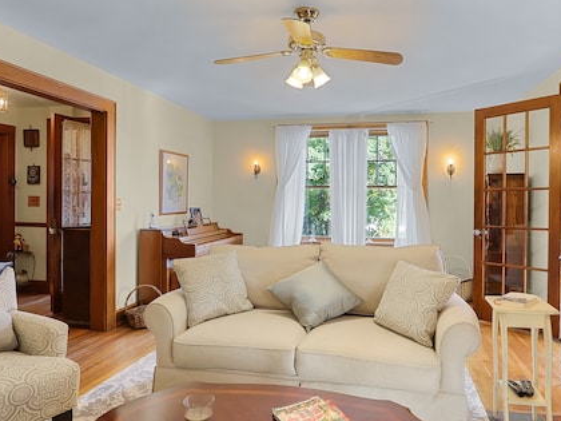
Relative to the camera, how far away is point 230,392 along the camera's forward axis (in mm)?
1762

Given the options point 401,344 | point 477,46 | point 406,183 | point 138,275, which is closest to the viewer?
point 401,344

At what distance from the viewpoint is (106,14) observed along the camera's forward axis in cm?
287

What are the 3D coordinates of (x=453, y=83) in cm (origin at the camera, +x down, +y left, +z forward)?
(-123, -168, 423)

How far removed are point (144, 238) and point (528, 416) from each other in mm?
3720

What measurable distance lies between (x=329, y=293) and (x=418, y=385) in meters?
0.78

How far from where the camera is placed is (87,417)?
246 cm

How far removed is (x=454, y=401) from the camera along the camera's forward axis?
6.82ft

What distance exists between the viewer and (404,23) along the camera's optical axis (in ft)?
9.51

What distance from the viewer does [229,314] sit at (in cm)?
281

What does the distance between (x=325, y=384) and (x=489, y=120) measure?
10.6 ft

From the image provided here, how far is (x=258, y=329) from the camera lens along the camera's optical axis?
8.22 ft

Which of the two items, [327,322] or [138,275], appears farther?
[138,275]

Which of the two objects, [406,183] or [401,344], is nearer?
[401,344]

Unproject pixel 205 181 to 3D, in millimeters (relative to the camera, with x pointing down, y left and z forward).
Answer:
(-402, 1037, 6163)

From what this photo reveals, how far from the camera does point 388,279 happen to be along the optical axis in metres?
2.79

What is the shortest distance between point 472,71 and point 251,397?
11.2ft

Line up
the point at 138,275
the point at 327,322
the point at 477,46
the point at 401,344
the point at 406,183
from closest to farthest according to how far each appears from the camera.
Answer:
the point at 401,344, the point at 327,322, the point at 477,46, the point at 138,275, the point at 406,183

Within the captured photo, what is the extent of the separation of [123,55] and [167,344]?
2392 mm

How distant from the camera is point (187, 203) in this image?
5.67 metres

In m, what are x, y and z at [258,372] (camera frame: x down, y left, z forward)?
(0.88, 0.12, 2.37)

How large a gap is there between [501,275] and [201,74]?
3400mm
